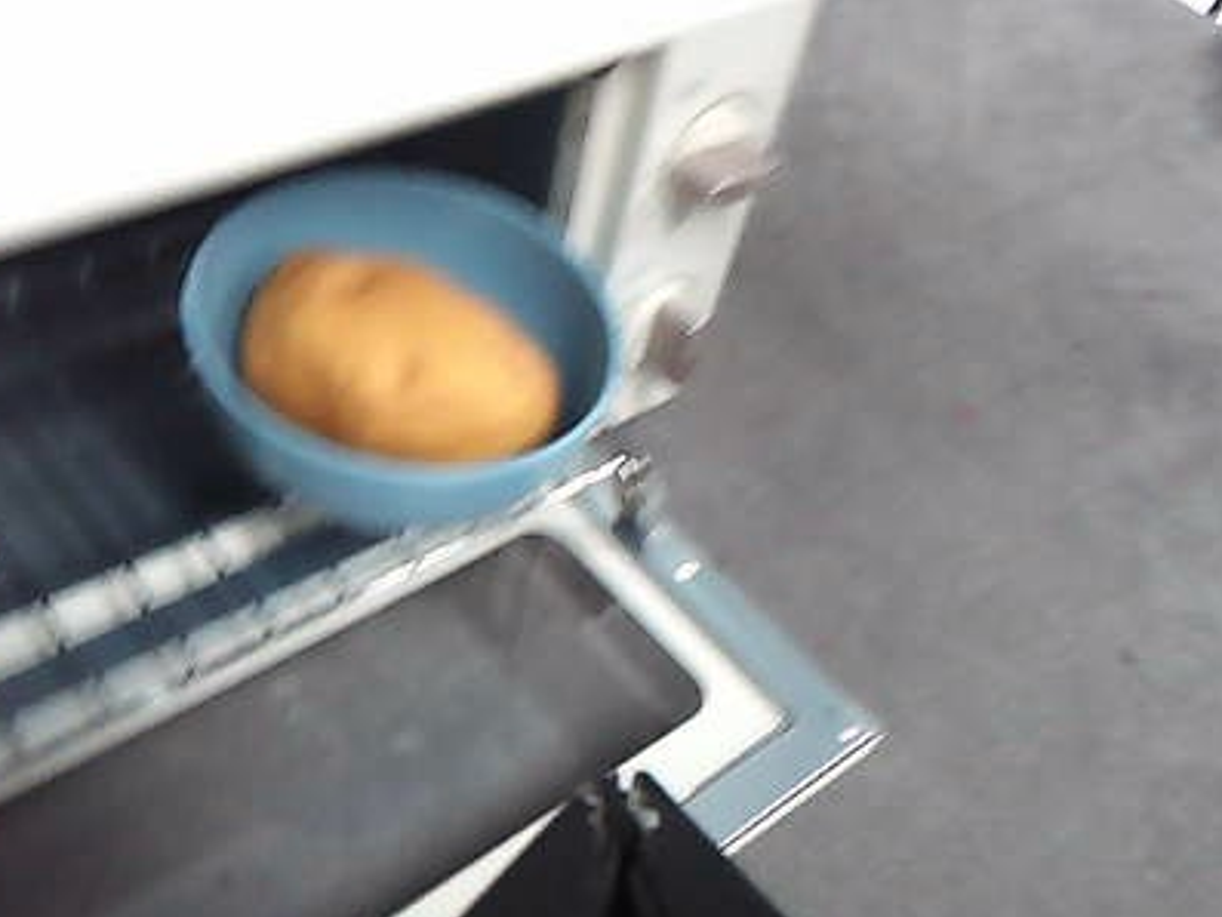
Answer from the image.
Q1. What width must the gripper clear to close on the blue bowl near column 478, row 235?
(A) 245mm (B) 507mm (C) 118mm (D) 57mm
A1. C

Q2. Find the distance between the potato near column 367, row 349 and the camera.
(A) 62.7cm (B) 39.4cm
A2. B

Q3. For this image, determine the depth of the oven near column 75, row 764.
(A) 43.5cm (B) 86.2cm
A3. A

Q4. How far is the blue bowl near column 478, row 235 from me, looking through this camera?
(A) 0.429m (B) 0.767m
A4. A

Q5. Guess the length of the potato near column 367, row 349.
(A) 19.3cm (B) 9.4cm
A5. B

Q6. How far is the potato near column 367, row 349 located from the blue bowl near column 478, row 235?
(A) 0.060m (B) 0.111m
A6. A

